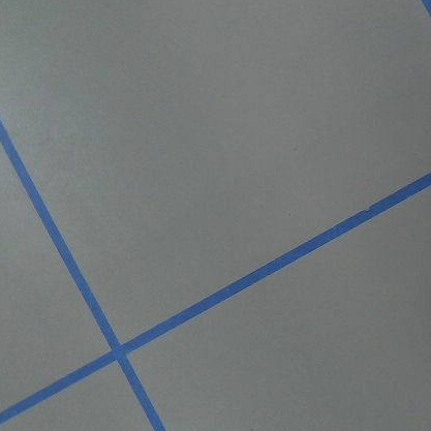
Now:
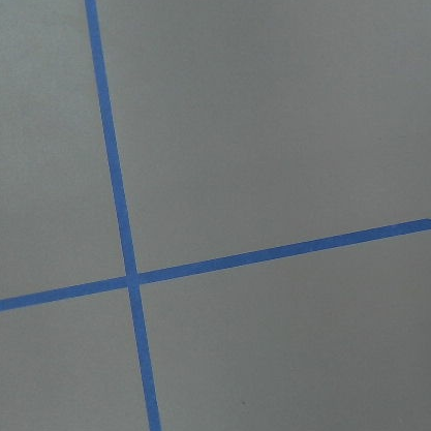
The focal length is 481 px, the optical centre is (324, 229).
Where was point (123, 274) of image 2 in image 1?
[108, 349]
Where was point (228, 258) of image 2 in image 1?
[195, 306]
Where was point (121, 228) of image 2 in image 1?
[92, 310]
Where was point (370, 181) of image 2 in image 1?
[299, 192]
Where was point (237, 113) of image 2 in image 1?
[157, 169]
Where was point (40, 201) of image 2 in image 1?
[14, 308]
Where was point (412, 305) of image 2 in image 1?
[375, 295]
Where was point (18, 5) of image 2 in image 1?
out of view
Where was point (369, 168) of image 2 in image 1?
[294, 181]
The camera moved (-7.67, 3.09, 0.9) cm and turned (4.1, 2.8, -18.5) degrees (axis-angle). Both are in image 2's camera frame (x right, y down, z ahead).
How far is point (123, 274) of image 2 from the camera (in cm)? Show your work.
Match in image 1: (108, 349)
Lens distortion: small
With the camera's turn undone = (108, 349) rotated by (-4.1, -2.8, 18.5) degrees = (42, 307)
Disparity in x = 42 - 123 = -81 px
Pixels from centre = 42 - 324 = -282 px
Depth = (focal length * move right - pixels from centre * move ahead) / disparity = (481 * (-7.67) - (-282) * 0.9) / (-81) = (-3689.27 - (-253.8)) / (-81) = -3435.47 / (-81) = 42.4 cm
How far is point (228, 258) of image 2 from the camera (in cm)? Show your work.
Match in image 1: (195, 306)
Lens distortion: small
With the camera's turn undone = (195, 306) rotated by (-4.1, -2.8, 18.5) degrees = (144, 292)
Disparity in x = 144 - 228 = -84 px
Pixels from centre = 144 - 324 = -180 px
Depth = (focal length * move right - pixels from centre * move ahead) / disparity = (481 * (-7.67) - (-180) * 0.9) / (-84) = (-3689.27 - (-162)) / (-84) = -3527.27 / (-84) = 42.0 cm
